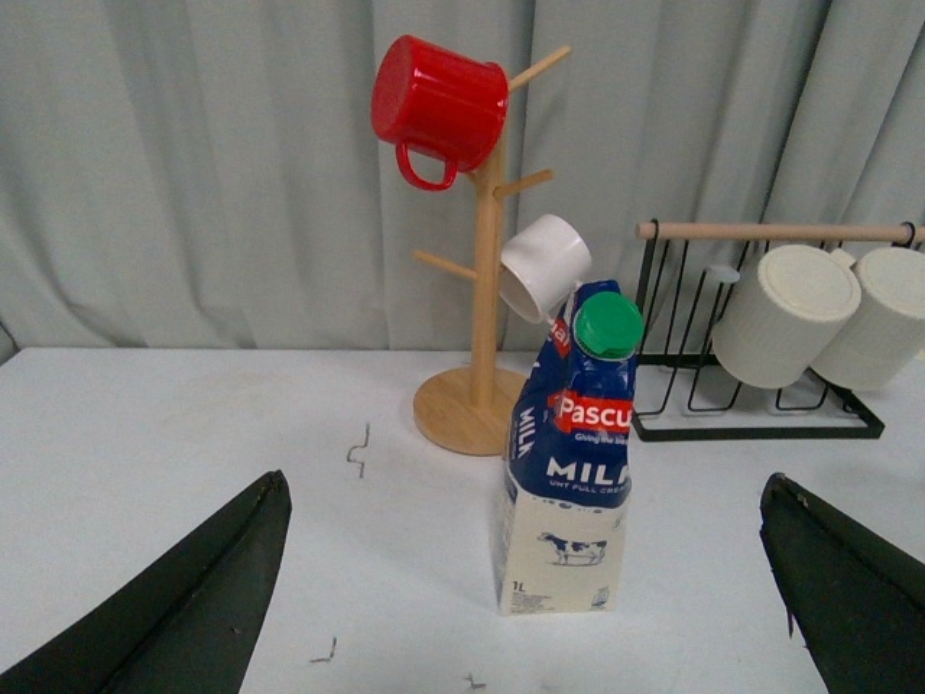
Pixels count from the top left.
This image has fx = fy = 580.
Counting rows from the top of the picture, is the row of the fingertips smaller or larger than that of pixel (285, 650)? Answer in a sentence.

The row number is smaller for the fingertips.

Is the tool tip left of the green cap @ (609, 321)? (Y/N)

Y

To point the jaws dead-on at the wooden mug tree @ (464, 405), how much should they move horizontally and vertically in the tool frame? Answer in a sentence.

Move 0.6 centimeters to the left and 23.3 centimeters down.

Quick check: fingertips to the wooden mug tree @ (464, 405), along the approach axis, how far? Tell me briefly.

Something like 35.7 centimeters.

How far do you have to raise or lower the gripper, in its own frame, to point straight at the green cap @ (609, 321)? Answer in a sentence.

The TCP, moving up or down in gripper coordinates to center on the green cap @ (609, 321), needs to go 5.0 centimeters down.

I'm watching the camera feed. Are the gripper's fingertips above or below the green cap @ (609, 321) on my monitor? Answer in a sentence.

The gripper's fingertips appear below the green cap @ (609, 321) in the picture.

